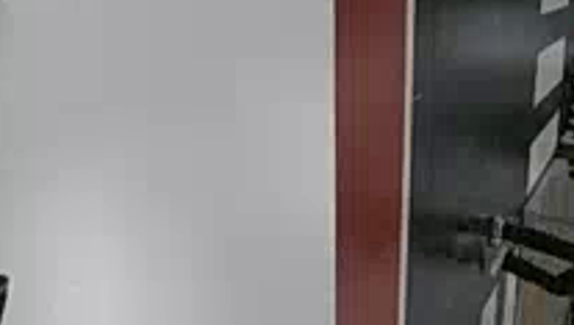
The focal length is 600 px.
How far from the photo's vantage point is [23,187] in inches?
9.65

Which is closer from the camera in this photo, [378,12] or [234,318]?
[234,318]

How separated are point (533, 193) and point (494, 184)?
2.06 meters

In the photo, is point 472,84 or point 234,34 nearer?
point 234,34

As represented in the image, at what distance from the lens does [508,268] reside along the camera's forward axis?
5947 mm

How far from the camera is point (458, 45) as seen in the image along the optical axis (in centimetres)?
372.8

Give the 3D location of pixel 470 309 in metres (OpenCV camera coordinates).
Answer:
(1.416, 1.139, 4.871)

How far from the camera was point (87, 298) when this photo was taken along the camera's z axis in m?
0.28

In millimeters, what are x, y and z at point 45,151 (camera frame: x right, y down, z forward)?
(-103, -5, 249)

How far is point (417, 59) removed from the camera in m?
3.08

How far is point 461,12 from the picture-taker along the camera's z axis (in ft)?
12.07

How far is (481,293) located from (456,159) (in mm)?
1758

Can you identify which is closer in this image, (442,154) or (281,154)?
(281,154)

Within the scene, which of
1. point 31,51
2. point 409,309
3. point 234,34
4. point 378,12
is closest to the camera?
point 31,51

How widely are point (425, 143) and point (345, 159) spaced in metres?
1.05

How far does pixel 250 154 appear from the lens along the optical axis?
0.37 meters

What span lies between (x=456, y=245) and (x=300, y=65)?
13.433 ft

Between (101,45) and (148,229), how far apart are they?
3.85 inches

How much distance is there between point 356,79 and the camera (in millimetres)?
2452

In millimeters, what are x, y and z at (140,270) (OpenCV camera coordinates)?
(-76, 55, 307)

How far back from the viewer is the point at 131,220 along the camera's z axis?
296 millimetres

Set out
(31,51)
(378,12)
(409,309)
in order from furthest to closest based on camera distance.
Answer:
(409,309) → (378,12) → (31,51)

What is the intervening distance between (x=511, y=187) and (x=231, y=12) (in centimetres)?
594.3
